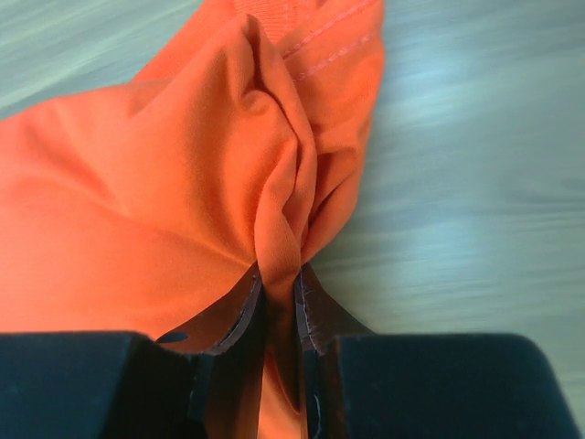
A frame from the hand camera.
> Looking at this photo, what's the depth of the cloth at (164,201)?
13.1 cm.
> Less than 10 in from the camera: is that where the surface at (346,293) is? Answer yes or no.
Yes.
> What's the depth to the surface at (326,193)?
13.2 cm.
